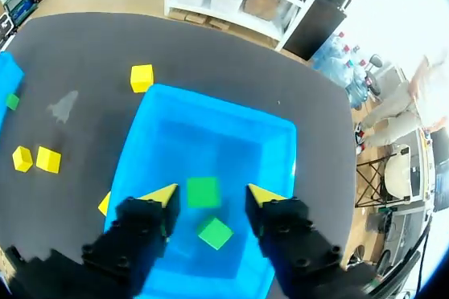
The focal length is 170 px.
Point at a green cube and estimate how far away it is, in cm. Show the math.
Position in the image: (204, 190)
Endpoints: (187, 192), (219, 192)
Size in pixels = 219 − 187 = 32 px
Physical size ≈ 3.4 cm
Distance = focal length × physical size ÷ size in pixels = 170 × 3.4 ÷ 32 = 18.1 cm
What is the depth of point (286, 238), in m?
0.06
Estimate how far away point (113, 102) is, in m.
0.22
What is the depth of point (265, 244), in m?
0.07
